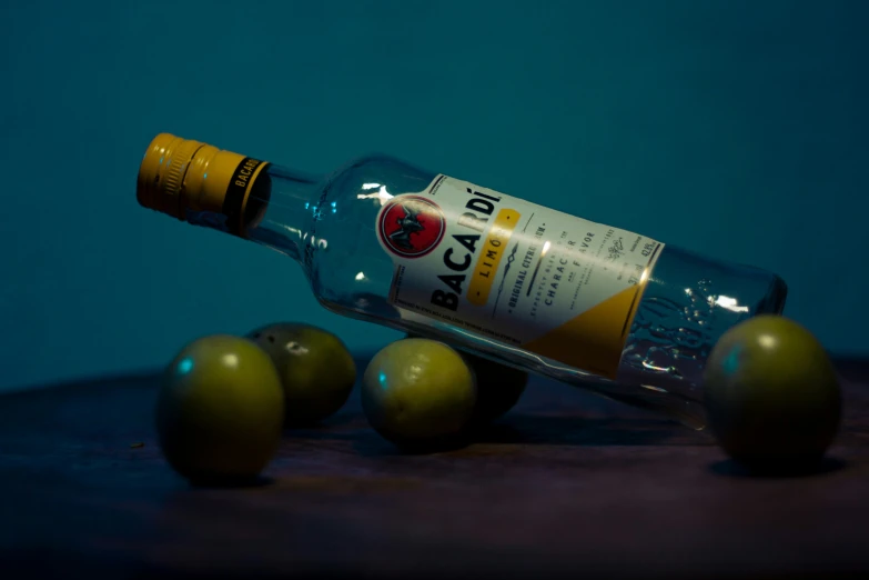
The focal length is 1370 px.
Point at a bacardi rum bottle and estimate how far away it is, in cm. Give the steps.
Location: (478, 267)
Edge pixels: (141, 169), (780, 311)
Size in pixels = √((780 - 141)² + (311 - 169)²) = 655 px
Physical size ≈ 31.5 cm
Depth = focal length × physical size / size in pixels = 1370 × 31.5 / 655 = 65.9 cm
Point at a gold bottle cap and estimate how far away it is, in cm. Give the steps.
Location: (194, 178)
Edge pixels: (139, 171), (251, 185)
Size in pixels = √((251 - 139)² + (185 - 171)²) = 113 px
Physical size ≈ 5.4 cm
Depth = focal length × physical size / size in pixels = 1370 × 5.4 / 113 = 65.5 cm
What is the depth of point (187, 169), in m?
0.656
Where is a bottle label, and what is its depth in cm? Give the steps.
Location: (516, 272)
Edge pixels: (376, 226), (636, 308)
Size in pixels = √((636 - 376)² + (308 - 226)²) = 273 px
Physical size ≈ 12.7 cm
Depth = focal length × physical size / size in pixels = 1370 × 12.7 / 273 = 63.7 cm
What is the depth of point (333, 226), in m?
0.680
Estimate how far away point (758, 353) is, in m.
0.537
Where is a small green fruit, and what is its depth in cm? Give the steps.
Location: (771, 395)
Edge pixels: (749, 319), (794, 468)
Size in pixels = √((794 - 749)² + (468 - 319)²) = 156 px
Physical size ≈ 6.1 cm
Depth = focal length × physical size / size in pixels = 1370 × 6.1 / 156 = 53.6 cm
